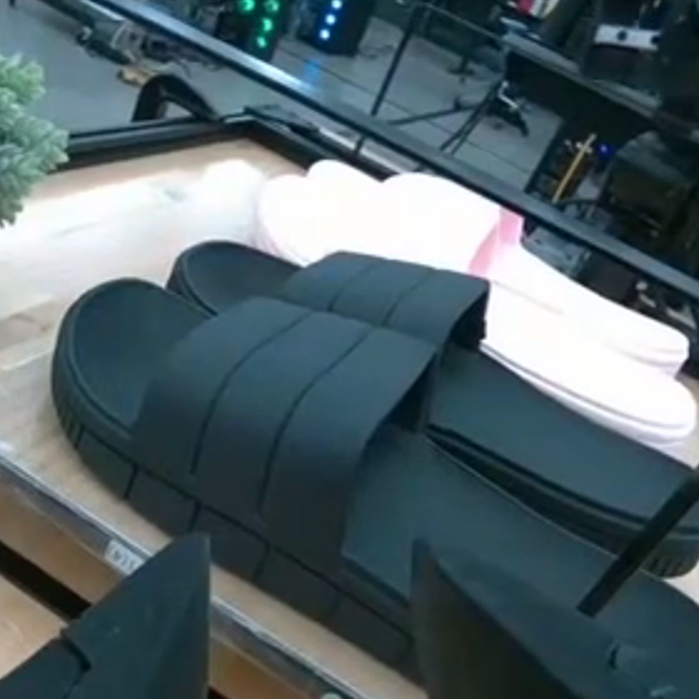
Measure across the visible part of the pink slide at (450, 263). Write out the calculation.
Real span: about 24.2 cm
Edge pixels: (283, 176), (682, 384)
Apparent span = sqrt((682 - 283)^2 + (384 - 176)^2) = 450 px
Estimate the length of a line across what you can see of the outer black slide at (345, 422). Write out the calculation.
Real span: about 9.4 cm
Edge pixels: (253, 580), (398, 335)
Apparent span = sqrt((398 - 253)^2 + (580 - 335)^2) = 285 px
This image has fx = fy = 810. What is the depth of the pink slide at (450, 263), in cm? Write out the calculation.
Depth = focal length * real span / apparent span = 810 * 24.2 / 450 = 43.6 cm
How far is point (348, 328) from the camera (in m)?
0.273
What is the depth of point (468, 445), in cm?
30.4
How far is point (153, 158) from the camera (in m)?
0.666
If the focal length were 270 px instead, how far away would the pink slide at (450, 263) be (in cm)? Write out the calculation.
Depth = focal length * real span / apparent span = 270 * 24.2 / 450 = 14.5 cm
